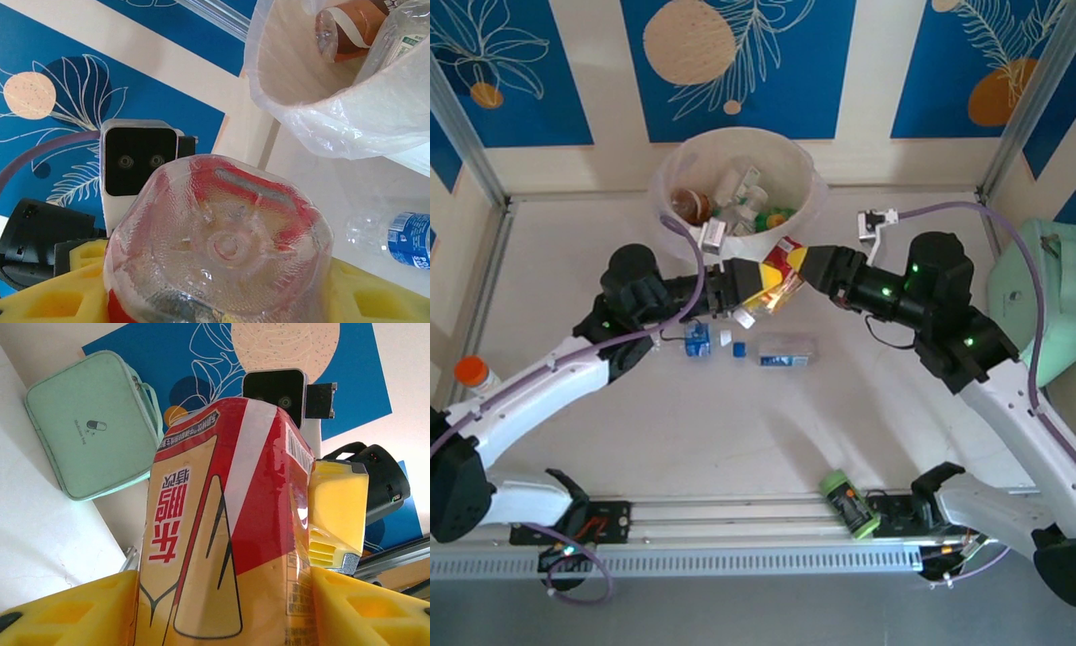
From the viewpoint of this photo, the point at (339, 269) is 8 cm away.
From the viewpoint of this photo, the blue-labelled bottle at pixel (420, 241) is 35 cm away.
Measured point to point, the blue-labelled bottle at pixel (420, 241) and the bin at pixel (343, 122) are 24 cm apart.
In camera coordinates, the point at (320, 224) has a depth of 8 cm.
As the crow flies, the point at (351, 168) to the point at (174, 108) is 44 cm.
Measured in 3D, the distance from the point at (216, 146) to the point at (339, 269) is 76 cm.
